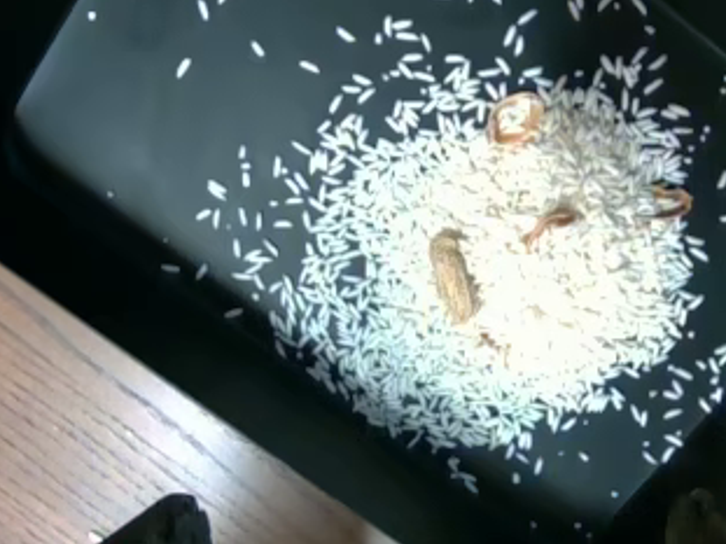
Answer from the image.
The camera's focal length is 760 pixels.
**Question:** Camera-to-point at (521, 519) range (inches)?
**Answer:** 10.5

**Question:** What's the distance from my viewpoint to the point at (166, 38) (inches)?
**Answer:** 9.7

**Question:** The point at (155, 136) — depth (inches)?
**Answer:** 10.0

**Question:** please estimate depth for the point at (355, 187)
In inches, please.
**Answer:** 9.7

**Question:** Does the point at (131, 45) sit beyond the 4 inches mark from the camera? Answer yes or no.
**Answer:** Yes

